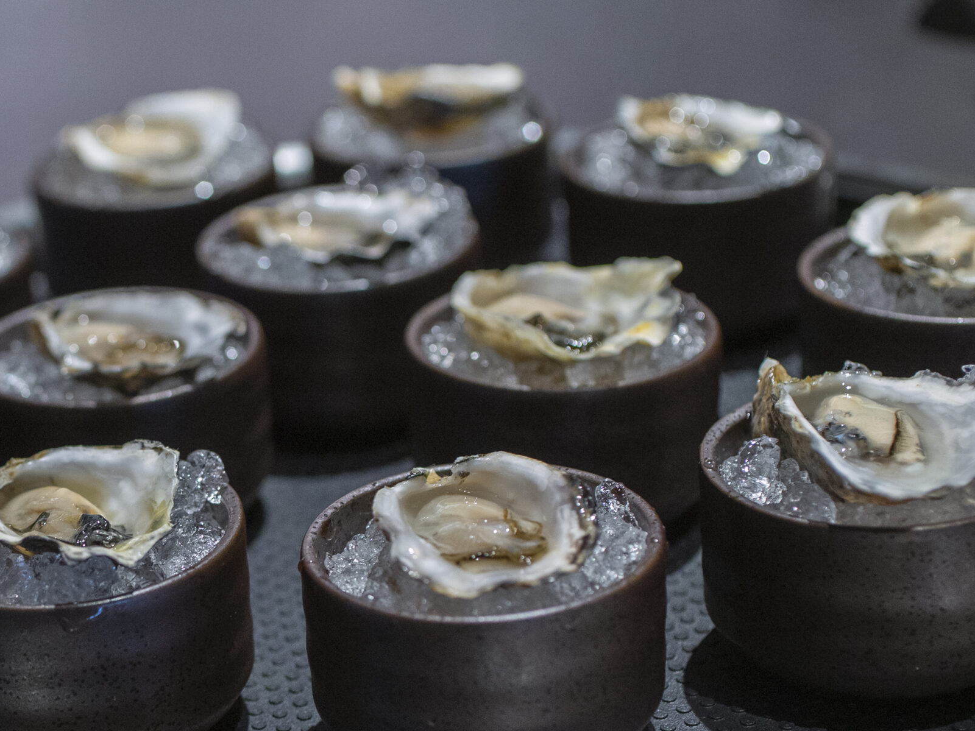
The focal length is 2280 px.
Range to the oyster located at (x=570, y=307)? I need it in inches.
about 29.8 inches

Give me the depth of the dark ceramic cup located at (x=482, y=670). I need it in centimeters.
about 59.0 centimeters

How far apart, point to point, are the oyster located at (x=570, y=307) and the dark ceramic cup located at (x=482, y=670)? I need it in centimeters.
about 20.6 centimeters

